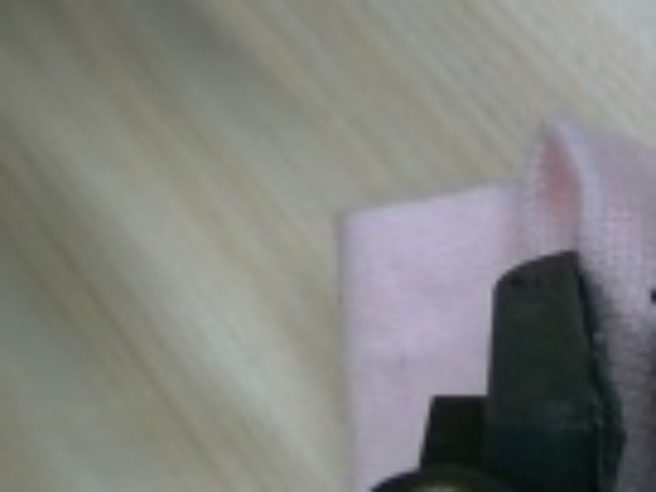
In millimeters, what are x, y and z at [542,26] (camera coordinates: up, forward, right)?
(33, 156, 33)

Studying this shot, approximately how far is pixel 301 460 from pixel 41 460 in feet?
0.12

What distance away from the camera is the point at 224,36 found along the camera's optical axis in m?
0.17

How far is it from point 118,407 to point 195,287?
0.02 m

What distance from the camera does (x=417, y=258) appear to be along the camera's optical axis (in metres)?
0.10

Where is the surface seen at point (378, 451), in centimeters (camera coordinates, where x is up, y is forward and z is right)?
(-2.2, 11.2, 0.6)

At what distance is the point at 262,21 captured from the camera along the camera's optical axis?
6.60 inches

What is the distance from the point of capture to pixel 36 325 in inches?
6.31

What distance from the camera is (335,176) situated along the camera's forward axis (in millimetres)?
156

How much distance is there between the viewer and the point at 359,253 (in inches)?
4.28

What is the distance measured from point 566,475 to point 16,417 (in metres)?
0.11

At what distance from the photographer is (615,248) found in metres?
0.09

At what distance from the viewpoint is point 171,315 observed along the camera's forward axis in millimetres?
155

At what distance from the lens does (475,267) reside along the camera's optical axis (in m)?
0.10

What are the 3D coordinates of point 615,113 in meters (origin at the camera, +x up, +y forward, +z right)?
(0.019, 0.148, 0.042)
